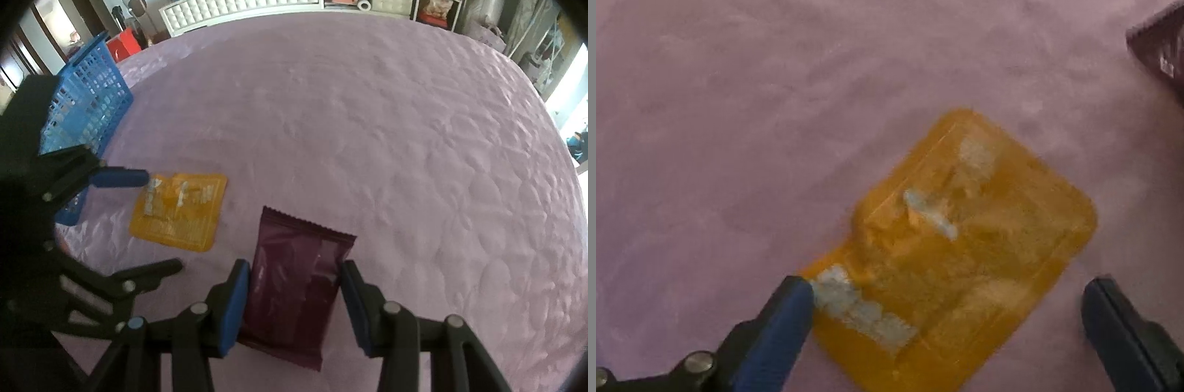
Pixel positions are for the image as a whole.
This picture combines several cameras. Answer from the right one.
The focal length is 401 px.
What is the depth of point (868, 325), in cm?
11.6
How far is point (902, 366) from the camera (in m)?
0.112
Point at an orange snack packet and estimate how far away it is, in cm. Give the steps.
Position in the image: (971, 243)
Opposite edges: (865, 196), (1015, 330)
Span in pixels = √((1015 - 865)² + (330 - 196)²) = 201 px
Physical span ≈ 6.5 cm
Distance from the camera = focal length × physical span / span in pixels = 401 × 6.5 / 201 = 13.0 cm
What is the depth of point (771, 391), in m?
0.077
